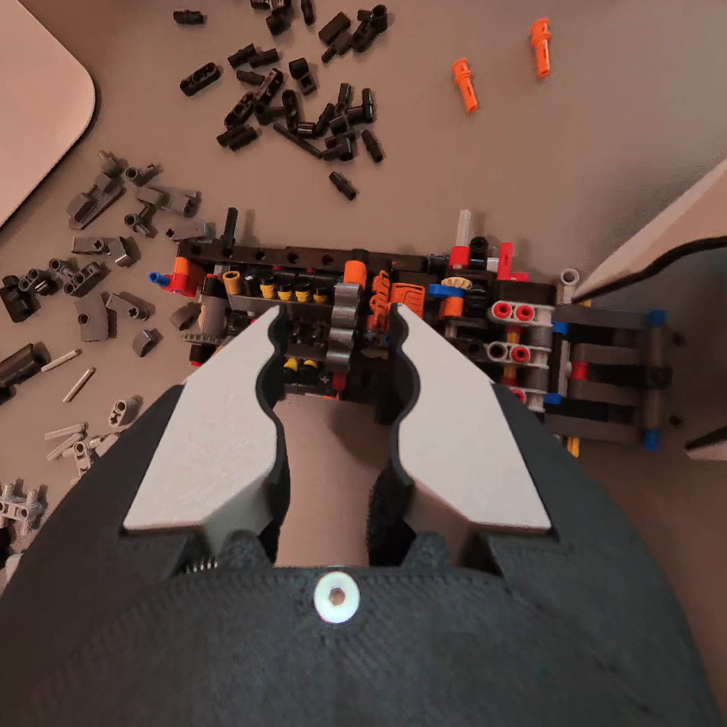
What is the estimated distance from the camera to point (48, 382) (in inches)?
7.80

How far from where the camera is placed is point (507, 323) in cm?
14.4

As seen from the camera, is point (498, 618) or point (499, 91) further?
point (499, 91)

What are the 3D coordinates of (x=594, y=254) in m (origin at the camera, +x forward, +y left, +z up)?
(0.171, -0.105, 0.051)

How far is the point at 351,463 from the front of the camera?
0.594 feet

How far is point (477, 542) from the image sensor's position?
6.4 cm

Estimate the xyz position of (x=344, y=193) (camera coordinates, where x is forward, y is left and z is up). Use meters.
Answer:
(0.180, 0.009, 0.087)

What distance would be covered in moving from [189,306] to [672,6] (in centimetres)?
27.0

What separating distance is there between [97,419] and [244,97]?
19.4 centimetres

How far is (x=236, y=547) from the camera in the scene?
5.8 centimetres

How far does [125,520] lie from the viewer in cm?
6.1

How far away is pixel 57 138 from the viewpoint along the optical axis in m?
0.197

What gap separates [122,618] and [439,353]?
0.087 meters

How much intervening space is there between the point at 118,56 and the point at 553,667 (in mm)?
314

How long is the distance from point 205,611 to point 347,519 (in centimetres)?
14.0

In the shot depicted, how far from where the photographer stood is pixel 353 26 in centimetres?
18.4

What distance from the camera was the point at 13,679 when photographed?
45mm

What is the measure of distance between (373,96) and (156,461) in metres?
0.199

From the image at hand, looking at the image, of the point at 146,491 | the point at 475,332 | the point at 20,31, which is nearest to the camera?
the point at 146,491

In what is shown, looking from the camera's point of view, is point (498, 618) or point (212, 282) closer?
point (498, 618)

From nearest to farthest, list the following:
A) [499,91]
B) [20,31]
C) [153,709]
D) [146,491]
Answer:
[153,709], [146,491], [499,91], [20,31]

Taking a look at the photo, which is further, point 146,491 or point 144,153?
point 144,153

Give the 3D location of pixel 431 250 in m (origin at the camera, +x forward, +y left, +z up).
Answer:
(0.179, -0.033, 0.056)
